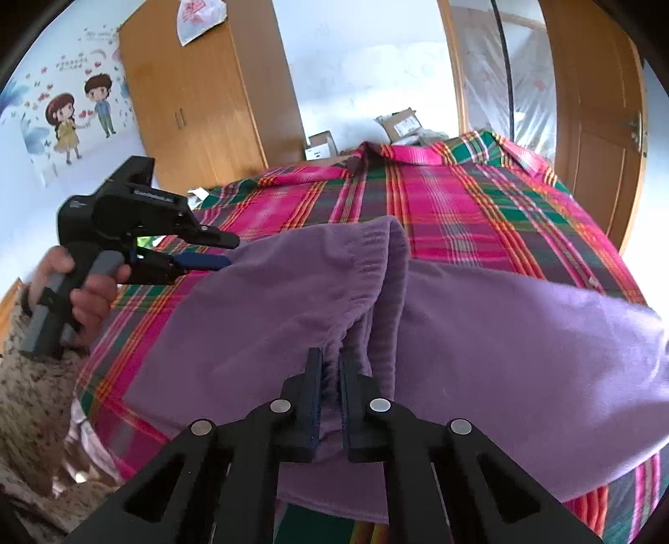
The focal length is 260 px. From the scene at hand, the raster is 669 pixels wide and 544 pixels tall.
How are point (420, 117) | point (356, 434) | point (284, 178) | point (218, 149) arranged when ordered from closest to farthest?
point (356, 434)
point (284, 178)
point (218, 149)
point (420, 117)

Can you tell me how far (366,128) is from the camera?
1.334m

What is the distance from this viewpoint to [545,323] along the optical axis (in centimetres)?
13.3

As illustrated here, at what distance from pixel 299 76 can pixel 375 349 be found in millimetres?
1696

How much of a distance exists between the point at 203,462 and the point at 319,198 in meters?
0.402

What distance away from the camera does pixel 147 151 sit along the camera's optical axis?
3.590 ft

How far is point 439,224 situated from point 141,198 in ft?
0.987

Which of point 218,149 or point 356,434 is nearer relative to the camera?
point 356,434

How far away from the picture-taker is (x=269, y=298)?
0.647 ft

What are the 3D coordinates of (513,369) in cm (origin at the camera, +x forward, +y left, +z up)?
(12.1, -10.8, -4.9)

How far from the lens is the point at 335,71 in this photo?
44.03 inches

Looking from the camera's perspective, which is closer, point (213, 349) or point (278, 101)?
point (213, 349)

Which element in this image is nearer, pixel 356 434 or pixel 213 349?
pixel 356 434

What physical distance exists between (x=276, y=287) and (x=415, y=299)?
0.108 metres

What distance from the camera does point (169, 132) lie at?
996 millimetres

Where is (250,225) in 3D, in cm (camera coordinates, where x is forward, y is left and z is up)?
(38.3, 13.0, 9.8)

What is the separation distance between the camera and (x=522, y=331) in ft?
0.446

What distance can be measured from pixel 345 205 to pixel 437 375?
0.288m

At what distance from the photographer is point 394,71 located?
40.82 inches

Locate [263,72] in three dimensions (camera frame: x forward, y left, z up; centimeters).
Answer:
(92.3, 35.0, 107.7)

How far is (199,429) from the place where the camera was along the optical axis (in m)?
0.062

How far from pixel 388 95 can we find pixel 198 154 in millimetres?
1093

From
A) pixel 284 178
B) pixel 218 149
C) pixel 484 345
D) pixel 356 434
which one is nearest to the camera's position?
pixel 356 434
